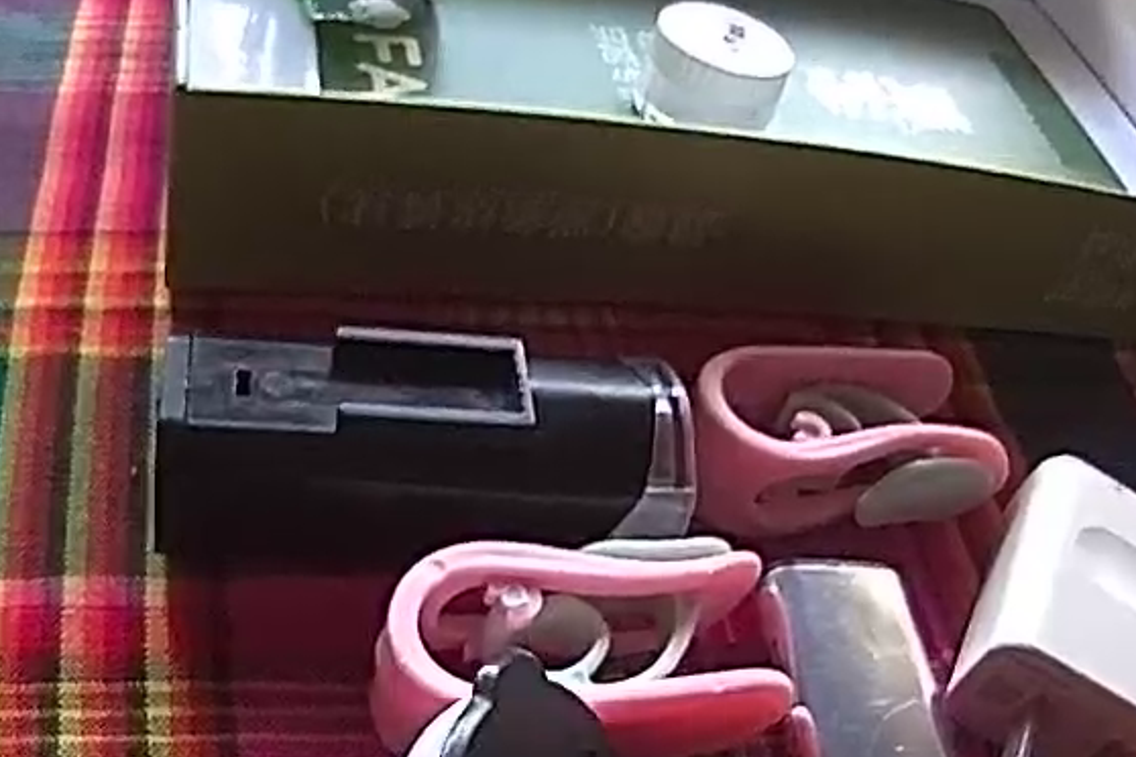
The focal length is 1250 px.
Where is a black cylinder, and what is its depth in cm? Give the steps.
Position in the image: (412, 448)
Opposite edges: (151, 446), (689, 446)
Apparent size = 689 − 151 = 538 px
Real size ≈ 6.5 cm
Depth = focal length × real size / apparent size = 1250 × 6.5 / 538 = 15.1 cm
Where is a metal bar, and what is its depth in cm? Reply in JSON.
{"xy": [880, 753], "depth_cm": 14.6}
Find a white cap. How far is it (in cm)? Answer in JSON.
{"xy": [717, 62], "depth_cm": 21.9}
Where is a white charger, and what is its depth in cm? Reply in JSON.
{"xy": [1084, 652], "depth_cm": 14.8}
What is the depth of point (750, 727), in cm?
14.3
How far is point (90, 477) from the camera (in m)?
0.156
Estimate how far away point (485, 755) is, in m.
0.107
